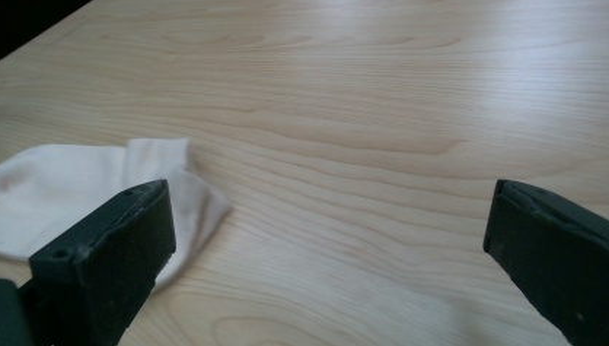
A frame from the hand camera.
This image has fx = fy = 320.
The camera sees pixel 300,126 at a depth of 0.203 meters.
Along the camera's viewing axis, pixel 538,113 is 0.164 meters out.
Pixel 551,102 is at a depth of 0.166 meters.
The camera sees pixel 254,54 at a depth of 0.277 meters.
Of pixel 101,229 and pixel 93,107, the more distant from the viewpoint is pixel 93,107.
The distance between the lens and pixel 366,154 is 0.175 meters.
